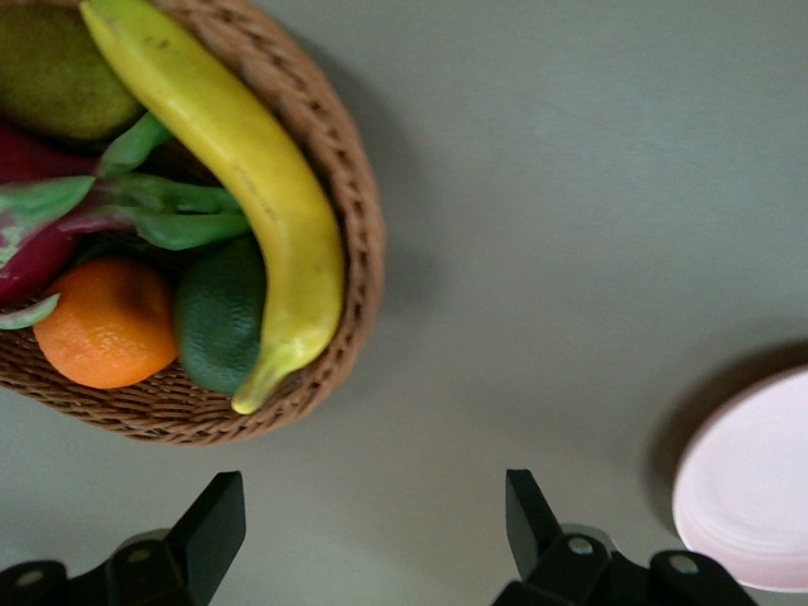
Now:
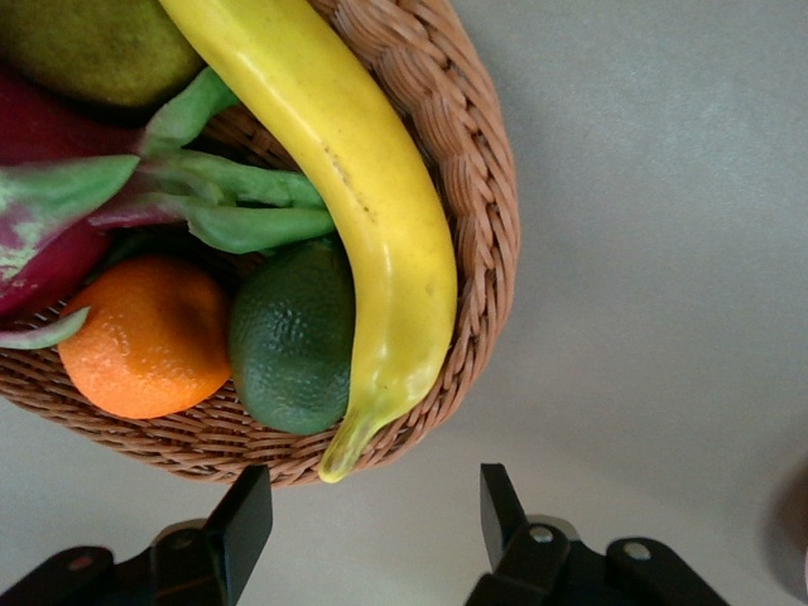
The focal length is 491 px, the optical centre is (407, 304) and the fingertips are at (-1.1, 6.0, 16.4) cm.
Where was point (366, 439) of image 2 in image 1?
[271, 382]
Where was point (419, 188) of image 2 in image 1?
[310, 194]
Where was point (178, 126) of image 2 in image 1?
[127, 155]
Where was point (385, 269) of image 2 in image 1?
[284, 254]
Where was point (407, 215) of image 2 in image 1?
[299, 214]
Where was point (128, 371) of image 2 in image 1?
[90, 344]
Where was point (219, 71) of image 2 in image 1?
[154, 113]
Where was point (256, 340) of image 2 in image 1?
[191, 314]
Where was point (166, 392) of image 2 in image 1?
[121, 360]
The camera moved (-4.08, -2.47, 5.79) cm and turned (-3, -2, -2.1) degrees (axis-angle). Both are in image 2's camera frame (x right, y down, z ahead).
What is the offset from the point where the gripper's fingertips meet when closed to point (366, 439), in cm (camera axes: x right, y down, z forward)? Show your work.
Same point in image 1: (271, 382)
Lens distortion: small
Corrected for the turn = (271, 382) rotated by (3, 2, 2.1) degrees = (288, 351)
Shift in y = 351 - 439 = -88 px
Pixels from centre = 351 - 304 = 47 px
Depth = (focal length * move down - pixels from centre * move ahead) / shift = (491 * (-2.47) - 47 * 5.79) / (-88) = (-1212.77 - 272.13) / (-88) = -1484.9 / (-88) = 16.9 cm
Right of the camera = (x - centre x) * depth / focal length = (366 - 407) * 16.9 / 491 = -1.4 cm
Down from the camera = (y - centre y) * depth / focal length = (439 - 304) * 16.9 / 491 = 4.6 cm
From the fingertips = (right, down, depth) - fingertips = (-1.4, 4.6, 16.9) - (-1.1, 6.0, 16.4) = (-0.3, -1.4, 0.5) cm
Is that point where the fingertips would close? maybe
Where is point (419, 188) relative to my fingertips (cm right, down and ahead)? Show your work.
Same point in image 1: (310, 194)
Lens distortion: small
Corrected for the turn = (310, 194) rotated by (3, 2, 2.1) degrees = (331, 164)
Shift in x = 331 - 419 = -88 px
Pixels from centre = 331 - 407 = -76 px
Depth = (focal length * move right - pixels from centre * move ahead) / shift = (491 * (-4.08) - (-76) * 5.79) / (-88) = (-2003.28 - (-440.04)) / (-88) = -1563.24 / (-88) = 17.8 cm
Right of the camera = (x - centre x) * depth / focal length = (419 - 407) * 17.8 / 491 = 0.4 cm
Down from the camera = (y - centre y) * depth / focal length = (188 - 304) * 17.8 / 491 = -4.2 cm
From the fingertips = (right, down, depth) - fingertips = (0.4, -4.2, 17.8) - (-1.1, 6.0, 16.4) = (1.5, -10.2, 1.4) cm
Is that point where the fingertips would close? no
